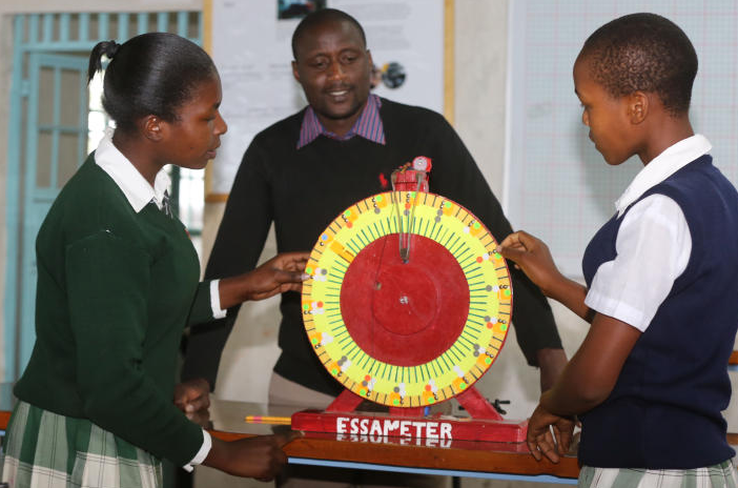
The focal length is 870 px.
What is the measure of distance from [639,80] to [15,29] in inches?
153

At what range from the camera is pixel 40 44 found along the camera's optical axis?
4.50 meters

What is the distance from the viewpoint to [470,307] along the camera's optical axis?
1.80m

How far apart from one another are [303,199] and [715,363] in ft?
3.73

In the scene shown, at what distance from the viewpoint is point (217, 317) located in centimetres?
203

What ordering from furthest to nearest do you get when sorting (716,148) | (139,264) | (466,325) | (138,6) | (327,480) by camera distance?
(138,6) → (716,148) → (327,480) → (466,325) → (139,264)

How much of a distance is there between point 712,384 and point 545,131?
2064 millimetres

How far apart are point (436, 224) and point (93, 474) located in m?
0.82

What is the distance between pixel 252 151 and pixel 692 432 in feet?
4.35

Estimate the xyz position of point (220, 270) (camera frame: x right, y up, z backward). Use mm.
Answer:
(-386, -70, -2257)

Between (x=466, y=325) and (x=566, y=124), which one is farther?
(x=566, y=124)

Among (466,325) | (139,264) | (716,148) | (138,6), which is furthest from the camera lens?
(138,6)

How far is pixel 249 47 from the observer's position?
3637mm

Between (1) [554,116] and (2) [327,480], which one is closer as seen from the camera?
(2) [327,480]

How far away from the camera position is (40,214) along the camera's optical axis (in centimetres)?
487

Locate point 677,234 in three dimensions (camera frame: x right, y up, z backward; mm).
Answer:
(473, 15, -1345)

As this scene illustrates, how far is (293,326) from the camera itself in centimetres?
232

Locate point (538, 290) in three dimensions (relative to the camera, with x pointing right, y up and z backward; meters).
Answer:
(0.39, -0.11, -2.01)

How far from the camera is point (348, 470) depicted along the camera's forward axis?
2.26 m

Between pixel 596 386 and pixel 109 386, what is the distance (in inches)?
31.0

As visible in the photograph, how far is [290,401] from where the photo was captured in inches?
90.8

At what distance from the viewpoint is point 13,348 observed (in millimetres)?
4639

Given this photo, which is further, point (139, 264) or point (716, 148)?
point (716, 148)
